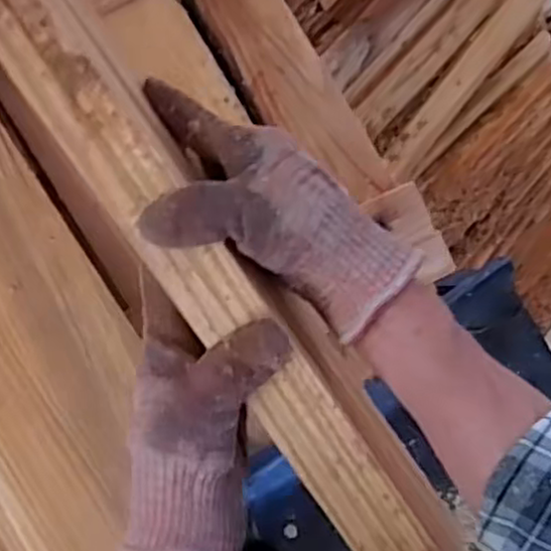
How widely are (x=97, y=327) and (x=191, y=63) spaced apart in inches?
7.94

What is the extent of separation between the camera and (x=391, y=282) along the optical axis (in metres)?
0.352

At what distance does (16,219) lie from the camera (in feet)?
1.531

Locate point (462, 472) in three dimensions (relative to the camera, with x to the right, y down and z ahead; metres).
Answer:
(0.087, 0.092, 0.354)

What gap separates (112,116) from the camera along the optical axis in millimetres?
353

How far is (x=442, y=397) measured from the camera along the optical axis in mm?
359

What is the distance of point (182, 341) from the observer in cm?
38.6

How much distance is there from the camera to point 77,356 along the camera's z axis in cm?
47.6

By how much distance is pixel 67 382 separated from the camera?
1.556ft

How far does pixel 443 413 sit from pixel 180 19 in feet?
1.106

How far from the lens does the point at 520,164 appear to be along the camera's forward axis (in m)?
1.573

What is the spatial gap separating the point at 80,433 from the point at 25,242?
129 mm

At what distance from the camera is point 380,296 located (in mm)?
353

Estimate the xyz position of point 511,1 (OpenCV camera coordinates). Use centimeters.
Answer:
(45.8, -53.7, 147.8)

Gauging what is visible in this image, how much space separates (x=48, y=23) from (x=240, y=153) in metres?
0.111

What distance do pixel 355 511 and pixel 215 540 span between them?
0.072 metres

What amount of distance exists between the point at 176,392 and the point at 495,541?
0.164m

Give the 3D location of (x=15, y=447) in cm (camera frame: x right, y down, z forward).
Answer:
(-16.9, 11.2, 47.0)
